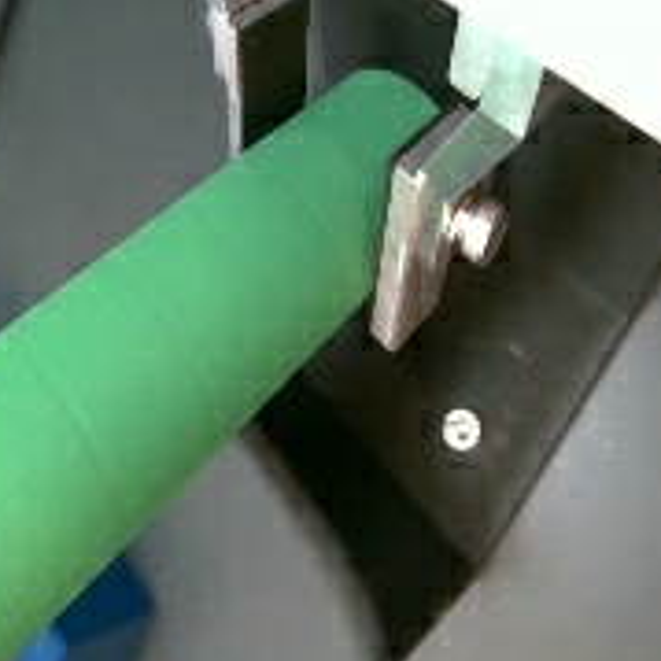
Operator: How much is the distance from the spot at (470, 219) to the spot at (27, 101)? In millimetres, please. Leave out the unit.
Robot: 288
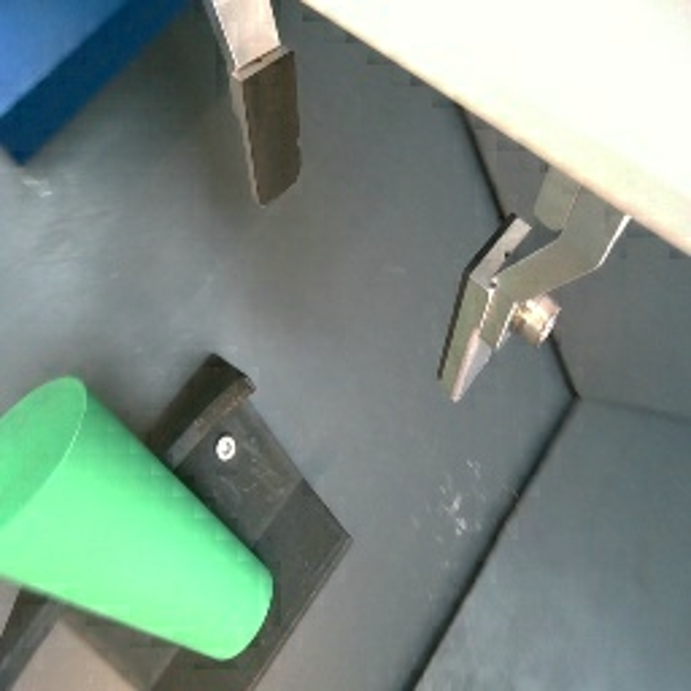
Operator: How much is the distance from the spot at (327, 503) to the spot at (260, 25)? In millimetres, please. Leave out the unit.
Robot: 210
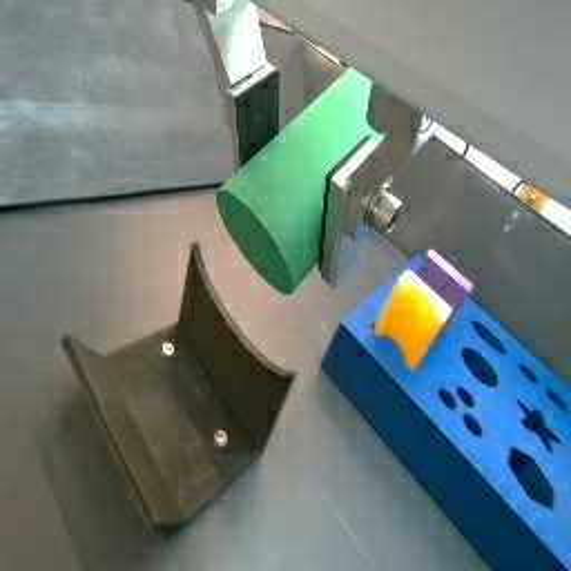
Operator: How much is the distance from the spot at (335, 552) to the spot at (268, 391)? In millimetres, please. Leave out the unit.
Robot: 102
